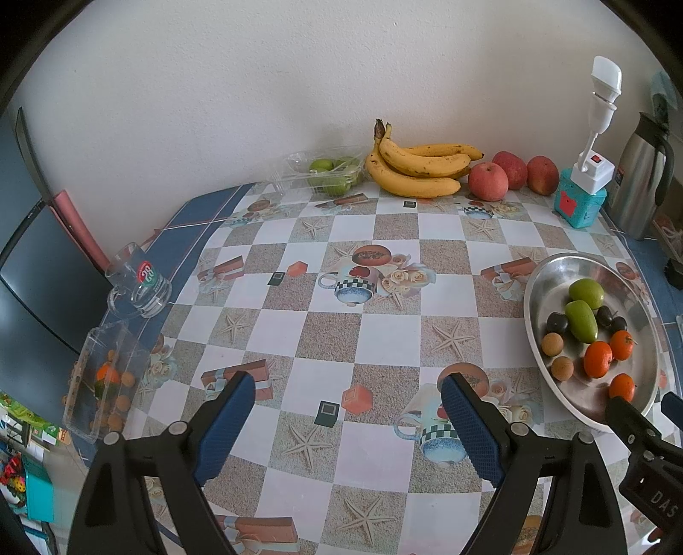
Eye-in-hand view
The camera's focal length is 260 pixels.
which nearer the point at (x=257, y=240) vs the point at (x=366, y=375): the point at (x=366, y=375)
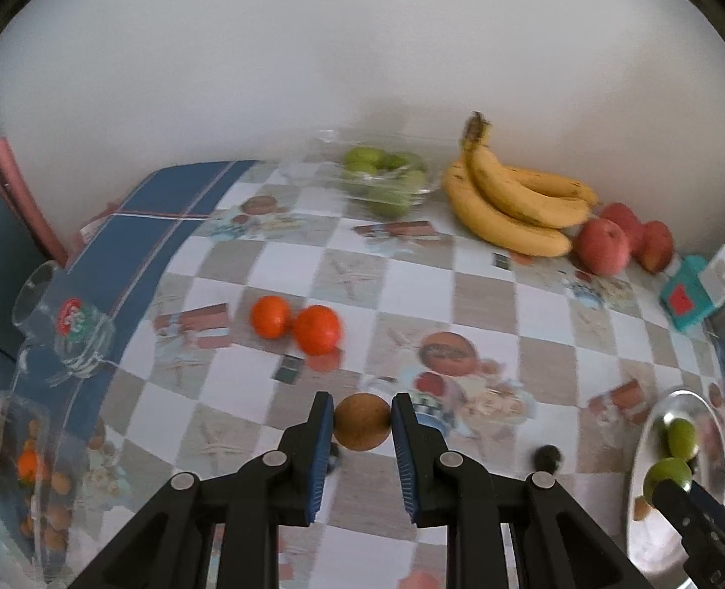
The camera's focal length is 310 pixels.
which nearer the point at (x=482, y=275) vs the point at (x=197, y=139): the point at (x=482, y=275)
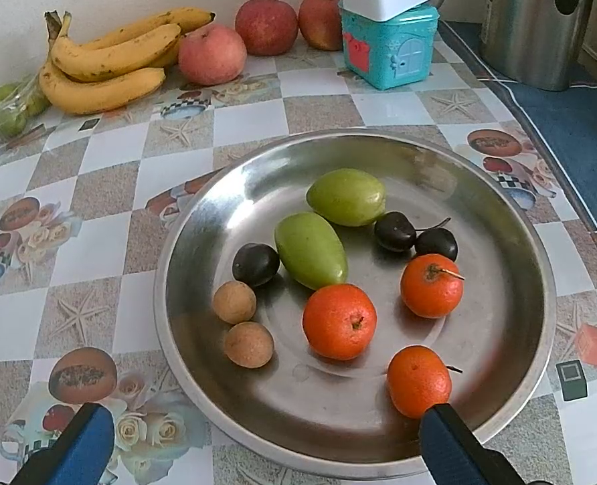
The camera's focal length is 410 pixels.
which nearer the point at (x=361, y=77) vs the point at (x=508, y=350): the point at (x=508, y=350)
